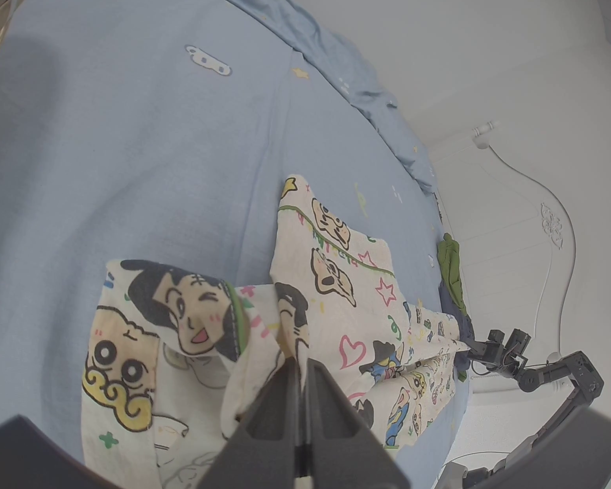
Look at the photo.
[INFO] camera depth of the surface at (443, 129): 1.20 m
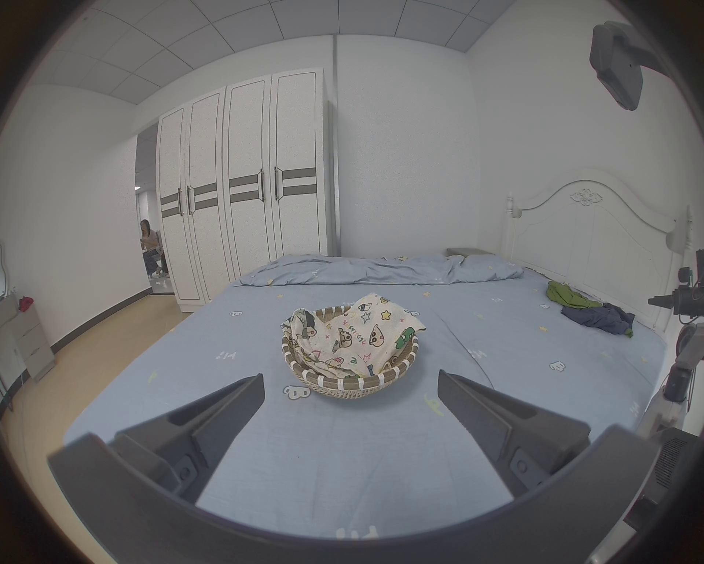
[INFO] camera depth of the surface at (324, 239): 1.38 m
